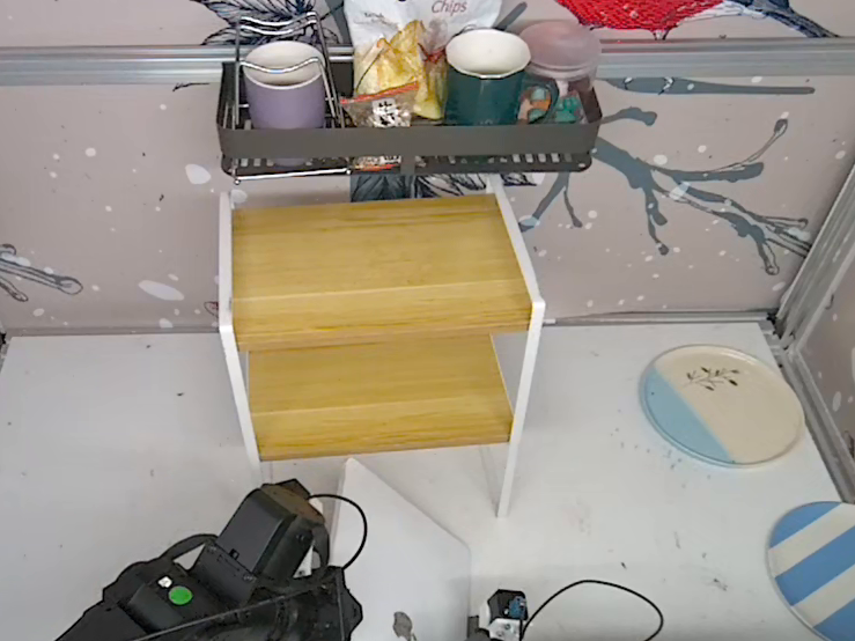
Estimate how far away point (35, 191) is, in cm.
110.4
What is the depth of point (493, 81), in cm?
82.0
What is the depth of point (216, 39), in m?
0.963
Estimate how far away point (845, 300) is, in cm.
118.4
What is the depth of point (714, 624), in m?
0.954
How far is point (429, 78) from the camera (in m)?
0.874
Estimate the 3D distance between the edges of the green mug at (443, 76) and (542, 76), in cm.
10.2
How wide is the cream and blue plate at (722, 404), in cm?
22.5
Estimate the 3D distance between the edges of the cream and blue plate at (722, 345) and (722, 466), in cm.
20.4
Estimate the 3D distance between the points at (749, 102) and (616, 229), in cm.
23.0
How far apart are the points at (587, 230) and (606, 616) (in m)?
0.595
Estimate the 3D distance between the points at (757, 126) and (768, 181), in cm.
9.1
